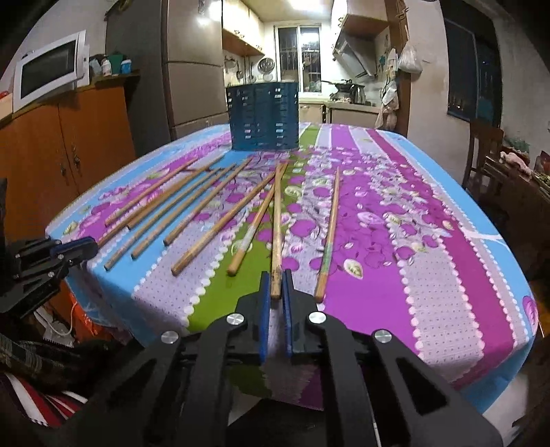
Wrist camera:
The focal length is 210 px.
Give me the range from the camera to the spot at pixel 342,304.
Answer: Somewhere near 12.4 cm.
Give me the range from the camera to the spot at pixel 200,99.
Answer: Somewhere near 99.7 cm.
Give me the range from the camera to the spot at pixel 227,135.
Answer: Somewhere near 59.3 cm.
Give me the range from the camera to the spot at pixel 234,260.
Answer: Somewhere near 15.7 cm.
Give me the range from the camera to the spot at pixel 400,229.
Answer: Somewhere near 18.3 cm.
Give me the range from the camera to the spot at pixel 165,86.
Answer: Somewhere near 75.4 cm.
